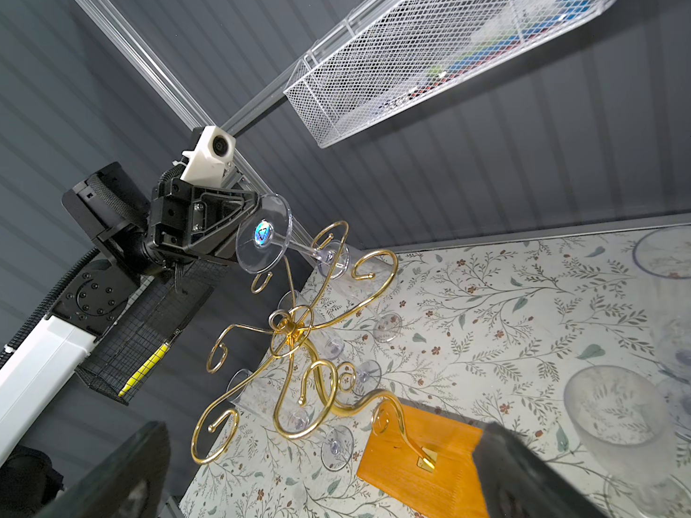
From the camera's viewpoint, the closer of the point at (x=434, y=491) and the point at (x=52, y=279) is the point at (x=434, y=491).
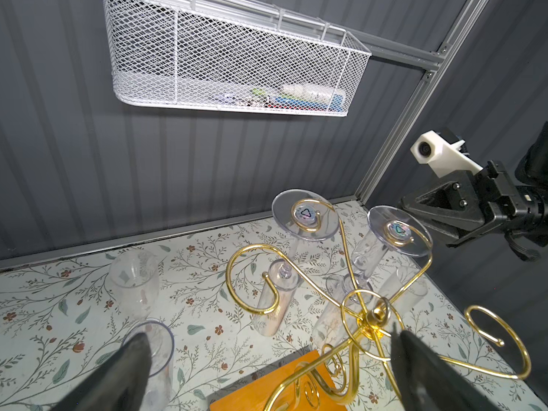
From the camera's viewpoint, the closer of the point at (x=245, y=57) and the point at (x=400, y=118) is the point at (x=245, y=57).
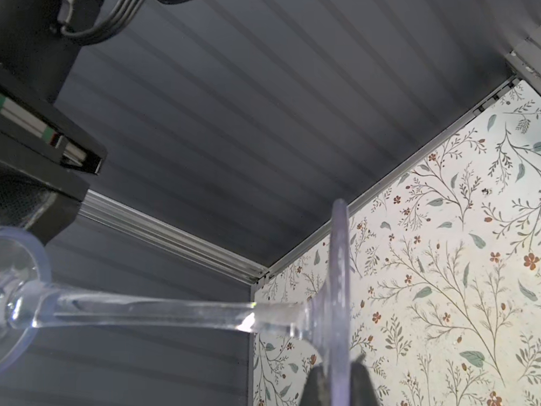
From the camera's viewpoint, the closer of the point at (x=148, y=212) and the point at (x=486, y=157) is the point at (x=486, y=157).
